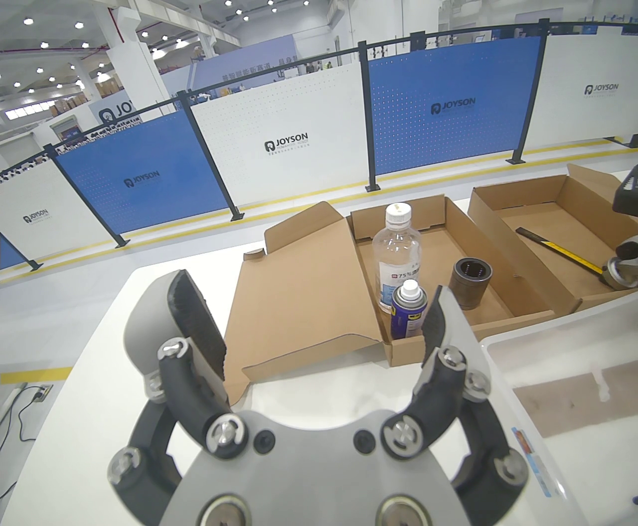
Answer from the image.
> Between point (307, 115) and the dark cylindrical bearing at (471, 281), what's closest to the camera?
The dark cylindrical bearing at (471, 281).
> How far apart are the blue spray can at (408, 311) and the dark cylindrical bearing at (471, 281) in real space, point to point?
0.12 metres.
> Estimate the camera's range to the blue spray can at (408, 311).
0.30 metres.
> Looking at this photo, is point (413, 59) or point (514, 354) farther from where the picture was taken?
Point (413, 59).
> Tell me the distance from the viewpoint to point (147, 264).
2.17 metres.
> If you stretched a string from point (307, 115) straight to point (147, 264), how long would it be?
1.97 metres.
> Measure how much further back point (466, 172) is relative to point (112, 355).
1.79 metres.
